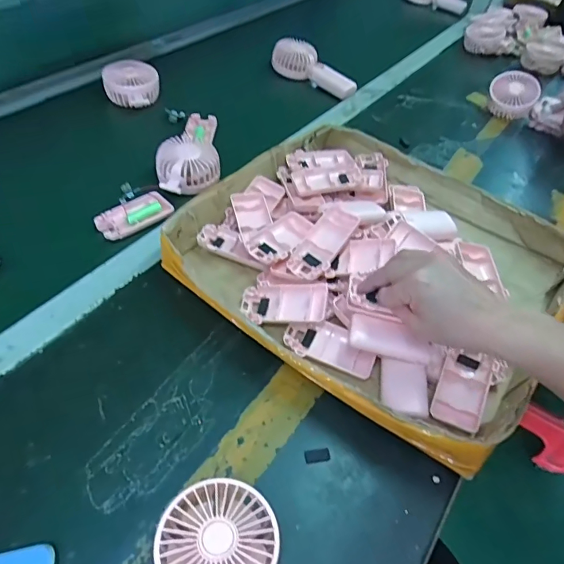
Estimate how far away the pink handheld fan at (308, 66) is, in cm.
85.6
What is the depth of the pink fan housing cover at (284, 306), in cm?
49.0
